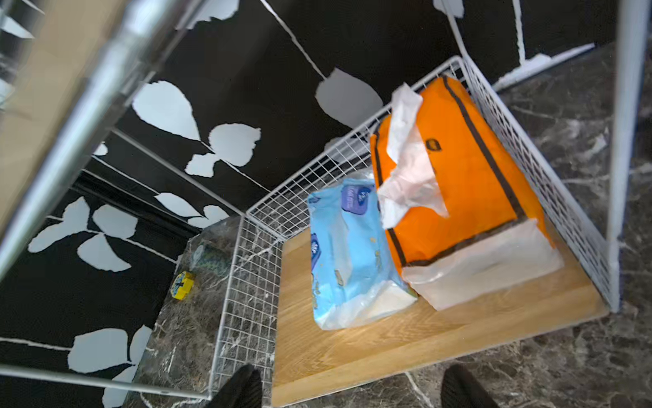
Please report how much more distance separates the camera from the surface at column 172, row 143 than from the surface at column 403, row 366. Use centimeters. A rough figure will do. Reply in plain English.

About 27 centimetres.

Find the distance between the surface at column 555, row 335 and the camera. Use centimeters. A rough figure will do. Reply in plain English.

Roughly 17 centimetres.

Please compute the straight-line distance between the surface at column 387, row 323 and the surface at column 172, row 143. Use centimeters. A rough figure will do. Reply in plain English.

43 centimetres or so.

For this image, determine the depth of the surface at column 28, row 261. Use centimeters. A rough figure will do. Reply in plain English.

It's 52 centimetres away.

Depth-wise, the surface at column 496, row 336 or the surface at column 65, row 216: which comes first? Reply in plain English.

Looks like the surface at column 496, row 336.

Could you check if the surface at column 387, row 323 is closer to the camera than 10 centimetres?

no

